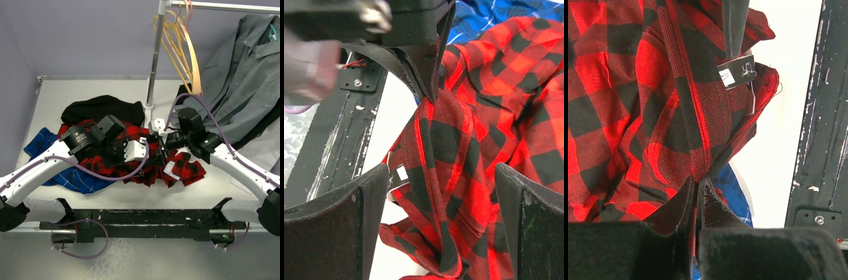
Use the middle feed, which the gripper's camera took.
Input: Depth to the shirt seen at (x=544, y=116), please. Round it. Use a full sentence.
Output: The range from the camera to the shirt seen at (x=544, y=116) is 0.29 m.
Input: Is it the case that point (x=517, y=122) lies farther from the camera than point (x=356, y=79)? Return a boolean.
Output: False
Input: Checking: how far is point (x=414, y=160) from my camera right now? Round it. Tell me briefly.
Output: Point (x=414, y=160) sits 0.18 m from the camera.
